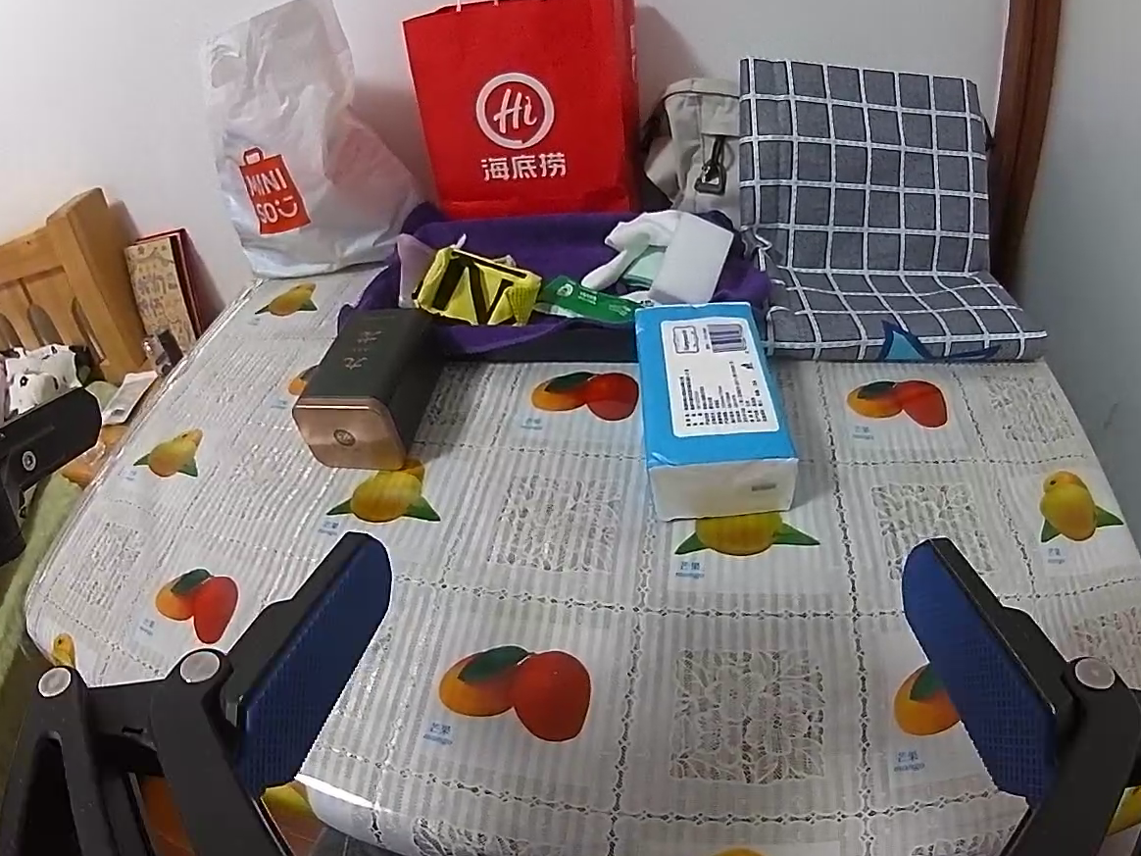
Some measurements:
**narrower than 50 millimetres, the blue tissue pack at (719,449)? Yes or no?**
No.

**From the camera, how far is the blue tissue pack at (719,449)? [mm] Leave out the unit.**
347

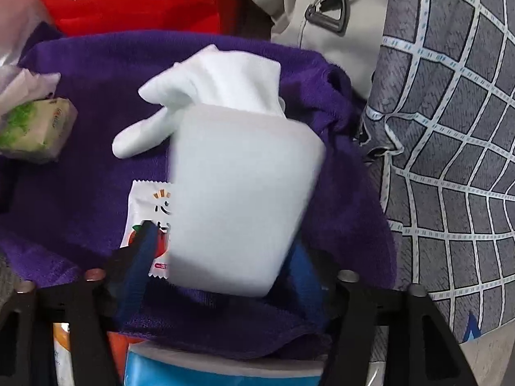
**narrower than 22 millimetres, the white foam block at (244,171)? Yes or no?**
No.

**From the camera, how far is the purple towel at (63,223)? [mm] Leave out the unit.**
153

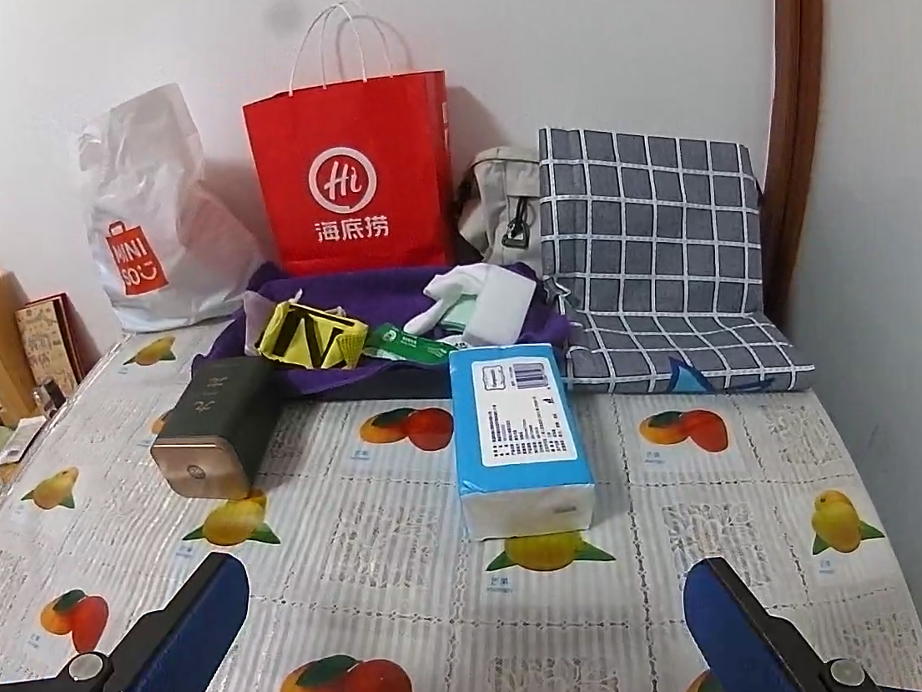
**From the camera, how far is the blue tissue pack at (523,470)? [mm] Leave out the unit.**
333

